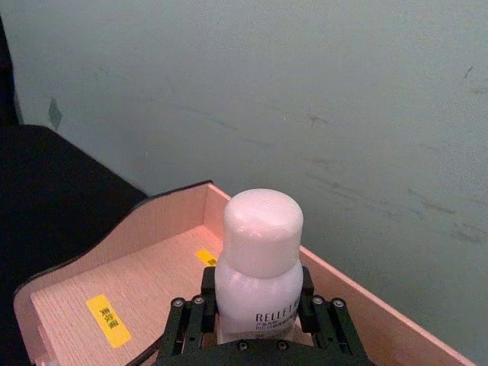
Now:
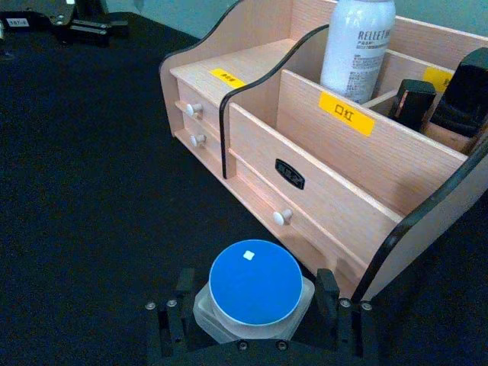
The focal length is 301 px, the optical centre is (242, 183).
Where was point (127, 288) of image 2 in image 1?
out of view
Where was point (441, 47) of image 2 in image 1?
[362, 310]
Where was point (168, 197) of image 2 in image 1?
out of view
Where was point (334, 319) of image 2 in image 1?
on the gripper
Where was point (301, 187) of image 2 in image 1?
out of view
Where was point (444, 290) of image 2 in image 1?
out of view
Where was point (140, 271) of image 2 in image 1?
out of view
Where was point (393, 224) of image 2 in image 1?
out of view
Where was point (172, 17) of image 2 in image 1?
[89, 144]
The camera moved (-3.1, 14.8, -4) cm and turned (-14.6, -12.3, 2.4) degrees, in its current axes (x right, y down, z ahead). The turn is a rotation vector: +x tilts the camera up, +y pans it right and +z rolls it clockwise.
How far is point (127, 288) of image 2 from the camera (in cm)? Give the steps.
In image 1: out of view, so can't triangulate
Estimated depth ≈ 22.9 cm
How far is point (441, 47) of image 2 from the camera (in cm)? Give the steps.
In image 1: (362, 310)
Lens distortion: small
With the camera's turn undone = (362, 310) rotated by (14.6, 12.3, -2.4) degrees = (437, 229)
Disparity in y = 229 − 47 = 182 px
Pixels from centre = 229 − 183 = 46 px
Depth = (focal length × move down − pixels from centre × move ahead) ÷ disparity = (301 × 14.8 − 46 × (-4)) ÷ 182 = (4454.8 − (-184)) ÷ 182 = 4638.8 ÷ 182 = 25.5 cm
